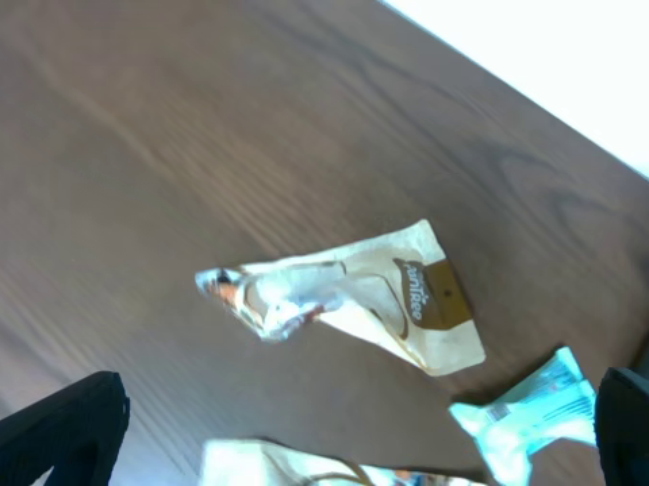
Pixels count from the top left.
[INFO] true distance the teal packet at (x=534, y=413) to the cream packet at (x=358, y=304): 0.166 m.
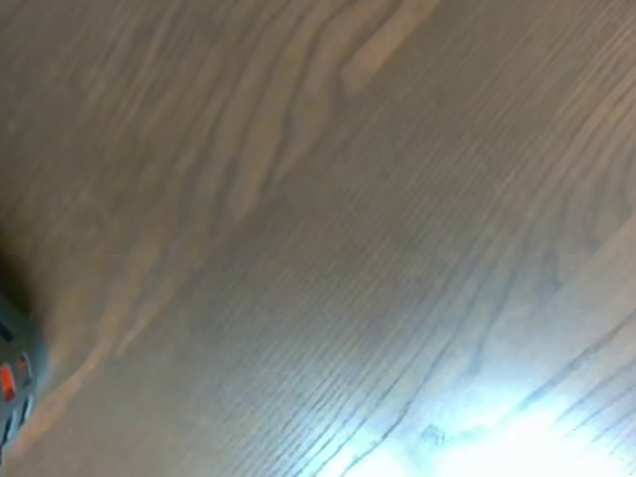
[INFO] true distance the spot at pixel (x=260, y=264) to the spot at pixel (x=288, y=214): 0.037 m.
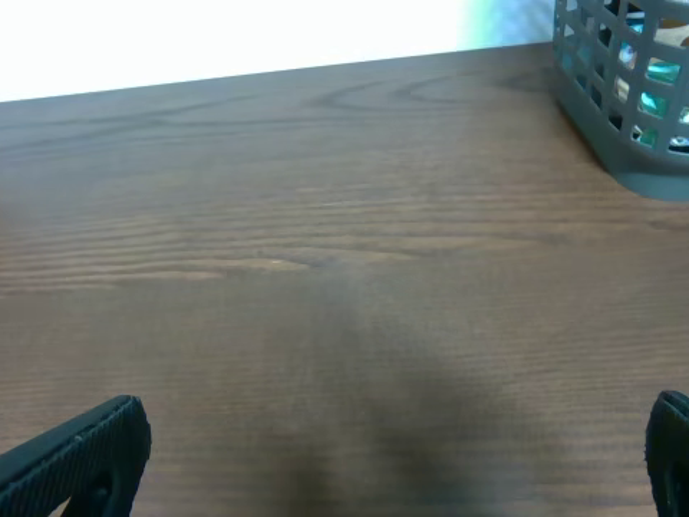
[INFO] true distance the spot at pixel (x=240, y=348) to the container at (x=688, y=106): 0.308 m.
